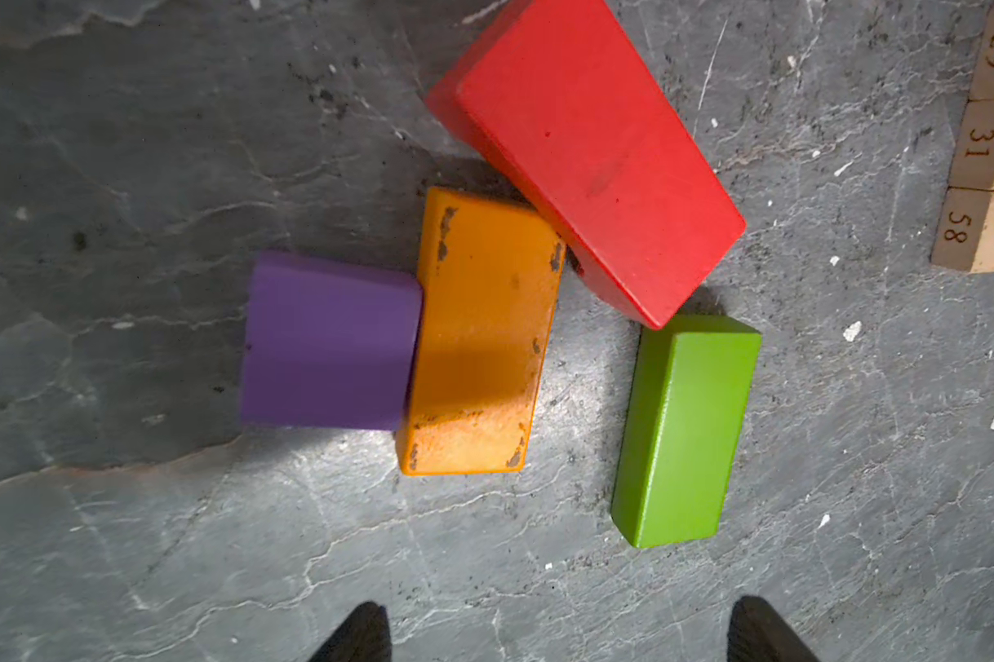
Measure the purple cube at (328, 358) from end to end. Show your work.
Physical span ~ 3.0 cm
Edge pixels: (321, 427), (338, 262)
Span in the image = sqrt((338 - 321)**2 + (427 - 262)**2) = 166 px
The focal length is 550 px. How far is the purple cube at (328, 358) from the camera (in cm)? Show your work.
Depth = focal length * physical span / span in the image = 550 * 3.0 / 166 = 9.9 cm
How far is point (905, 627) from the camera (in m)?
0.26
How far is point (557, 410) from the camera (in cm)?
14.8
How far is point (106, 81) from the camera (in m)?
0.09
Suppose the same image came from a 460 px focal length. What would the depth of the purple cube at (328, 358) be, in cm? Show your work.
Depth = focal length * physical span / span in the image = 460 * 3.0 / 166 = 8.3 cm
